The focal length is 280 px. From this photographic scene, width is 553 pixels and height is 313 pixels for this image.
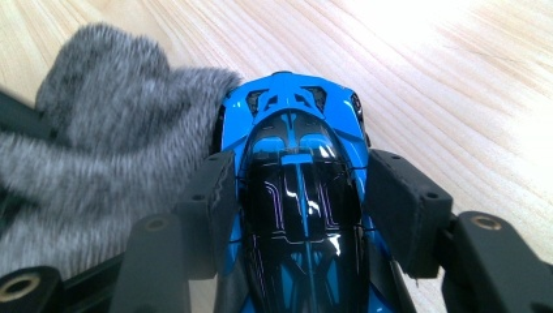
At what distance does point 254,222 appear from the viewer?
0.08m

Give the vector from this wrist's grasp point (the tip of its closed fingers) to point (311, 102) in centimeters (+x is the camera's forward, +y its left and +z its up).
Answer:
(1.7, -0.7, 3.1)

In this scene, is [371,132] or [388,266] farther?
[371,132]

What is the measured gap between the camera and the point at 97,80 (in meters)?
0.12

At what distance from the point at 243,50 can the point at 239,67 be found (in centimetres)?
1.5

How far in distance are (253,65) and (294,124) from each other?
0.08 m

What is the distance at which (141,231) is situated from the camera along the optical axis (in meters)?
0.06

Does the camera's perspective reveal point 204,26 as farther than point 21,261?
Yes

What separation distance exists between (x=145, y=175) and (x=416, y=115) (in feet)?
0.45

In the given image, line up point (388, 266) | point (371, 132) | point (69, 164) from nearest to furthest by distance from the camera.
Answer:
point (388, 266), point (69, 164), point (371, 132)

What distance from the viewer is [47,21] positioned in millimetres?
204

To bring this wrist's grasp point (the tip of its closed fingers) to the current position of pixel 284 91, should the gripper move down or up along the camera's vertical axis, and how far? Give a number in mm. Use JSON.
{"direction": "up", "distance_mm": 37}

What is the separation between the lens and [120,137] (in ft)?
0.38

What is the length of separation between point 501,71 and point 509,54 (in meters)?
0.02

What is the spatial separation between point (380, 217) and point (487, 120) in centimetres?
11.2

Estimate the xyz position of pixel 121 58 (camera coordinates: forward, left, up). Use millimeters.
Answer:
(126, 69, 44)

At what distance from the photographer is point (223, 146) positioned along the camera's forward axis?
105mm

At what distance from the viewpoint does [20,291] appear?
0.162 ft

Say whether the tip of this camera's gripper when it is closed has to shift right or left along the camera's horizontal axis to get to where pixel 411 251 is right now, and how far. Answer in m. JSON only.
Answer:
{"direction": "right", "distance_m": 0.024}

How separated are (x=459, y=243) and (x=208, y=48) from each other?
17.3cm

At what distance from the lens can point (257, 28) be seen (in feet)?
0.63

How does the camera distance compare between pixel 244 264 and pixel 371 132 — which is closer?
pixel 244 264

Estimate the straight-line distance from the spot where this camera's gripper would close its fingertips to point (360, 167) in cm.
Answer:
2.5

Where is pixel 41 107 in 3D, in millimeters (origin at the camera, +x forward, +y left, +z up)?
(123, 103, 21)

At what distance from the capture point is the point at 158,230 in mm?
61

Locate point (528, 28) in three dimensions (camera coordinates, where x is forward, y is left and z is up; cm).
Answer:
(18.1, -16.2, 8.2)

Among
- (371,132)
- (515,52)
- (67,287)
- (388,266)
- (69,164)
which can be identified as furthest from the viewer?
(515,52)
